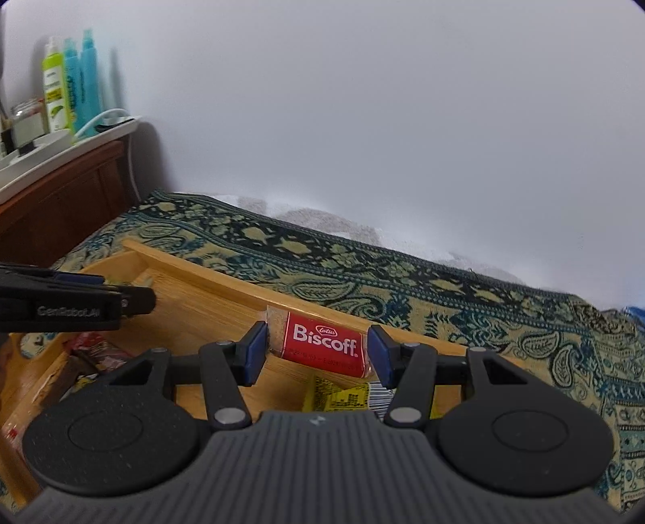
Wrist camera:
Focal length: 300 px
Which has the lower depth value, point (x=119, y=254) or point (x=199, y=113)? point (x=119, y=254)
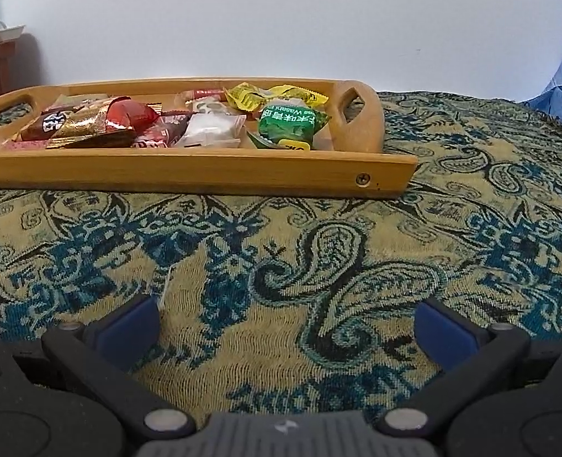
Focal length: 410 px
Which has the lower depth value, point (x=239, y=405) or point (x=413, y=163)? point (x=239, y=405)
